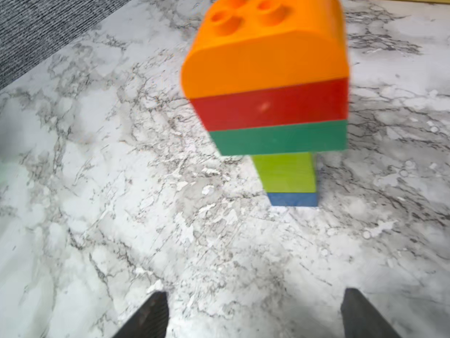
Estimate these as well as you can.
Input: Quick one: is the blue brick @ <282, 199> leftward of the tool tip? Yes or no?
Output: no
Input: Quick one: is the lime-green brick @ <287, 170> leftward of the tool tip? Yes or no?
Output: no
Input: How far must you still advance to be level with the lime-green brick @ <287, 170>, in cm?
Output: 5.7
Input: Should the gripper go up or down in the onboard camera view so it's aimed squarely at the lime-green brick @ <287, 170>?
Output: up
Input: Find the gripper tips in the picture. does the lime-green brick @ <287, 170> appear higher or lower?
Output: higher
